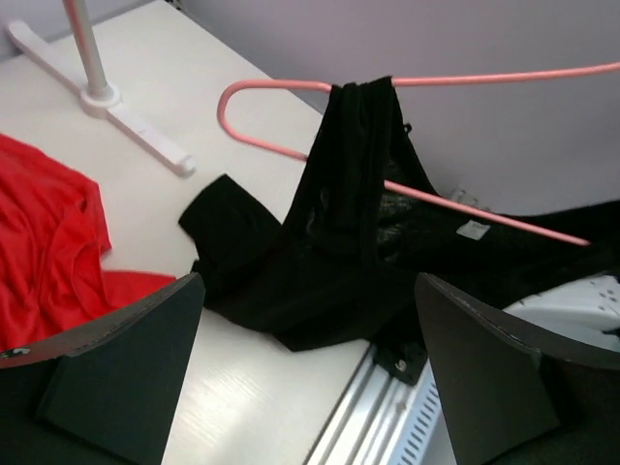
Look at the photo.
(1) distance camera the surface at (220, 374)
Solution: The depth is 47.0 cm.
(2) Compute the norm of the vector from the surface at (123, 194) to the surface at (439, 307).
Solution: The distance is about 53.0 cm.
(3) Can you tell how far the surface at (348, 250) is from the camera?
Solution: 30.0 cm from the camera.
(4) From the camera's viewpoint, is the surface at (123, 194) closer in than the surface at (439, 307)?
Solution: No.
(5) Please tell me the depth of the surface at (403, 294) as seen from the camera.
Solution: 35.3 cm.
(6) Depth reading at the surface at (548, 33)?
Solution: Approximately 51.7 cm.
